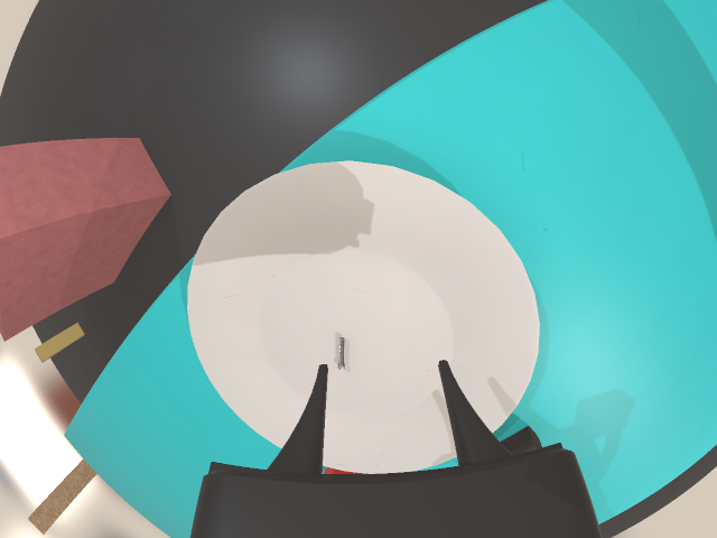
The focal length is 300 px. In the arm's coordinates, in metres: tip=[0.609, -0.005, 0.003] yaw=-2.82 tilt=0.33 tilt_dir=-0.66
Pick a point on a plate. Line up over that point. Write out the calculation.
Plate: at (372, 293)
Where the gripper would land: (394, 309)
Offset right in the image ~ -0.012 m
Offset up in the image ~ 0.009 m
Image right, in the arm's axes = (cos(yaw), sin(yaw)) = (cos(-2.82), sin(-2.82)) = (-0.949, -0.316)
Image up, in the arm's axes = (-sin(yaw), cos(yaw)) = (0.316, -0.949)
Move = offset right * image right + offset up * image up = -0.012 * (-0.949, -0.316) + 0.009 * (0.316, -0.949) = (0.014, -0.005) m
New position = tip + move = (0.609, -0.005) + (0.014, -0.005) = (0.623, -0.010) m
Length of the move = sqrt(0.014**2 + (-0.005)**2) = 0.015 m
Already lined up (within 0.02 m)? 0.015 < 0.02, so yes
